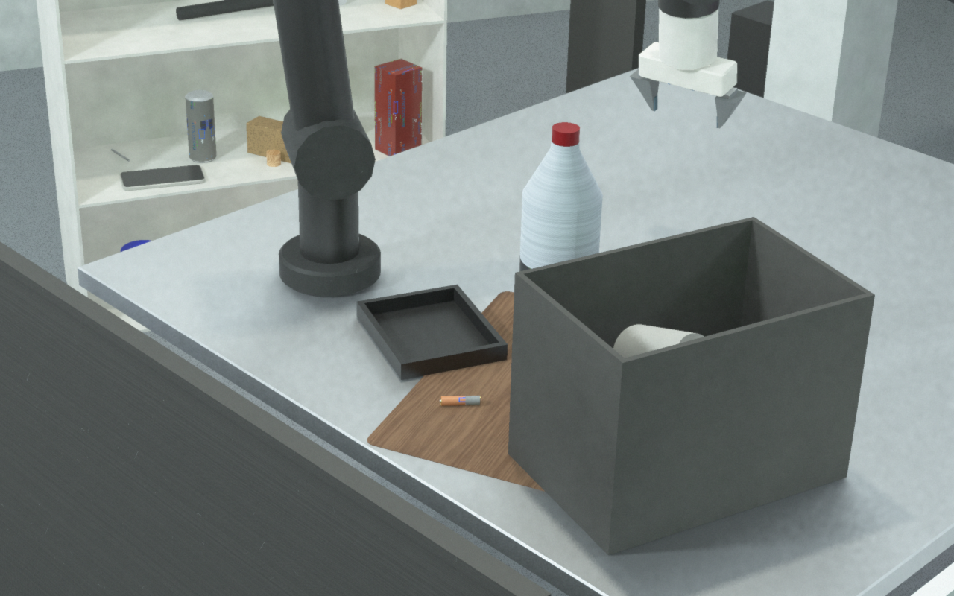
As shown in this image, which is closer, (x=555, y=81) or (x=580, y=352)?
(x=580, y=352)

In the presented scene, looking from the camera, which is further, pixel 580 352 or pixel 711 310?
pixel 711 310

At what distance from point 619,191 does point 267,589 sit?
1.105m

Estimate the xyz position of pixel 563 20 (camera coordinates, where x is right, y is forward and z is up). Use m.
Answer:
(0.252, 4.910, 0.814)

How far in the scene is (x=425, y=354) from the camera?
1.976 m

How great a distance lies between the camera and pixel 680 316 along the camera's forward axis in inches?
72.01

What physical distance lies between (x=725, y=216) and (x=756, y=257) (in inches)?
20.44

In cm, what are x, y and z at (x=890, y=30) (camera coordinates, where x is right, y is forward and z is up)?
(81.0, 328.5, 52.5)

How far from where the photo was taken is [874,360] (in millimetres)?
1998

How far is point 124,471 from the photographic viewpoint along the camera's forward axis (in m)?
1.579

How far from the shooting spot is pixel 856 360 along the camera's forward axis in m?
1.703

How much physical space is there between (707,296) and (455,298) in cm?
37.6

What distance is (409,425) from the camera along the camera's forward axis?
6.057 ft

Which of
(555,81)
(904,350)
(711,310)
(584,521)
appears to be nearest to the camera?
(584,521)

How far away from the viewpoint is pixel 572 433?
5.451ft

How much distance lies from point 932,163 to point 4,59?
2.758 metres

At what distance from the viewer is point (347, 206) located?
2083 mm
